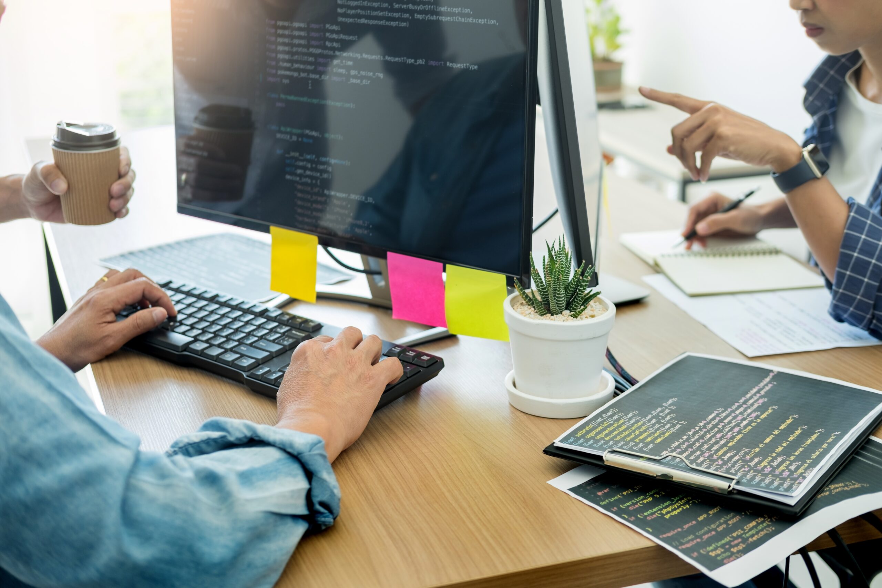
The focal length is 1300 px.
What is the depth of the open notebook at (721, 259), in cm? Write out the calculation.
Endpoints: (642, 259), (821, 276)
Actual span ≈ 23.0 cm
Span in the image = √((821 - 642)² + (276 - 259)²) = 180 px
Distance from the camera = focal length × actual span / span in the image = 1300 × 23.0 / 180 = 166.1 cm
